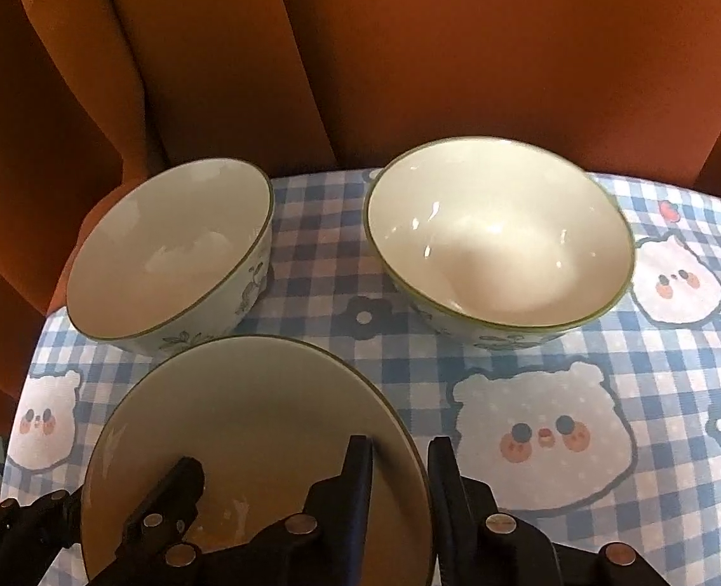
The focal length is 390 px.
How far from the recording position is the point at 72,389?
0.715 ft

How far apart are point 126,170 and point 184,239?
8.1 centimetres

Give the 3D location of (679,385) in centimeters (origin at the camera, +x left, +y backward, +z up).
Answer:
(-19.0, -17.2, -4.8)

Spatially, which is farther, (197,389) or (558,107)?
(558,107)

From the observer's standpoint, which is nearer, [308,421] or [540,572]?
[540,572]

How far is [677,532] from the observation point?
124 mm

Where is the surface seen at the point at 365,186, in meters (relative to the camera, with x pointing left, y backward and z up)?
(-0.003, -0.289, 0.081)

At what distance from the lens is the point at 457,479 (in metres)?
0.086

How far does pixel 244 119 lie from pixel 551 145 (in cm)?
23.4

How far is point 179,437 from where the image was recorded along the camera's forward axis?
0.424ft

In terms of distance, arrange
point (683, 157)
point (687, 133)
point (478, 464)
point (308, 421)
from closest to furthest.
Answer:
point (308, 421) < point (478, 464) < point (687, 133) < point (683, 157)

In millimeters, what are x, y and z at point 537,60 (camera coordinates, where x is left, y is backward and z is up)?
(-113, -213, 164)

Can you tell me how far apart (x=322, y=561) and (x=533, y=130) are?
0.306m

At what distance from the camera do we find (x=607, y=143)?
261mm

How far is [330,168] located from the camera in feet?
1.005

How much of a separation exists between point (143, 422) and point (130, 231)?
5.54 inches

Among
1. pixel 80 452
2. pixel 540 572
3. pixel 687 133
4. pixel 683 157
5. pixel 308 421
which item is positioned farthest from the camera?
pixel 683 157

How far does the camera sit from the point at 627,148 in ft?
0.854

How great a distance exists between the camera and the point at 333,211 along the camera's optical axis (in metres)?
0.279

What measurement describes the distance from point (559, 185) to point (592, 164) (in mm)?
143

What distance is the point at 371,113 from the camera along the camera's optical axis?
0.264 meters

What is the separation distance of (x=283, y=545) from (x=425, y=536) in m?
0.039

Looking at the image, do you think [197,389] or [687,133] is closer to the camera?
[197,389]
